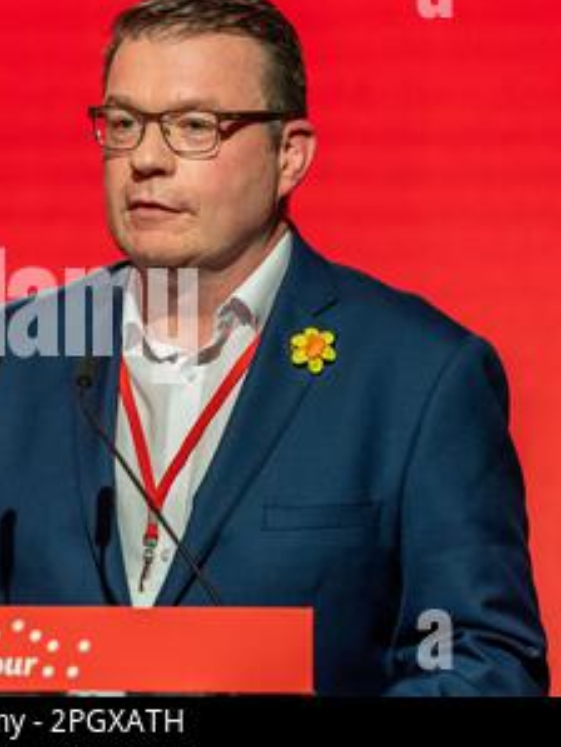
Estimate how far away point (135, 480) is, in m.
4.30
